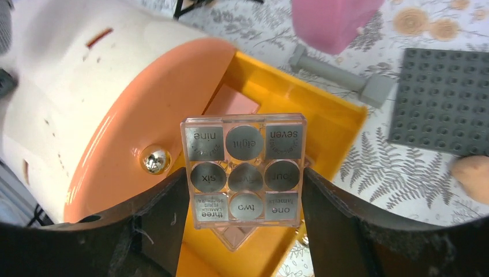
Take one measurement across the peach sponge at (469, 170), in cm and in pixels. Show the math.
Physical size ≈ 4.6 cm
Edges: (469, 156), (469, 197)
Size in pixels = 197 - 156 = 41 px
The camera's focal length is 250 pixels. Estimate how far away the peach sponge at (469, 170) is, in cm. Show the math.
Depth = focal length * physical size / size in pixels = 250 * 4.6 / 41 = 28.0 cm
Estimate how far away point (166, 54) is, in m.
0.16
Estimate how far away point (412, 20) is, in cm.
33.4
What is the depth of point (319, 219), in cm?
10.6
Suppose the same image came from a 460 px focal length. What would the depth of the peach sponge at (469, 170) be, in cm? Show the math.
Depth = focal length * physical size / size in pixels = 460 * 4.6 / 41 = 51.6 cm
